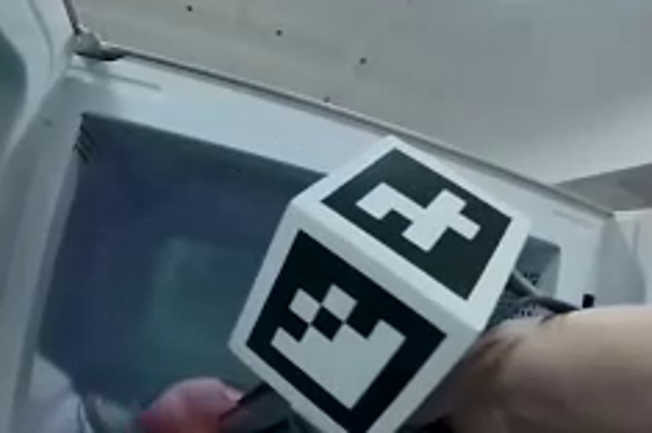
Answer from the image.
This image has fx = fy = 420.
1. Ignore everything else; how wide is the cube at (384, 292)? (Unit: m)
0.061 meters
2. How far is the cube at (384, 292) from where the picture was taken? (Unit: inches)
4.3 inches
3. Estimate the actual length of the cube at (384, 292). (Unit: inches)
3.9 inches
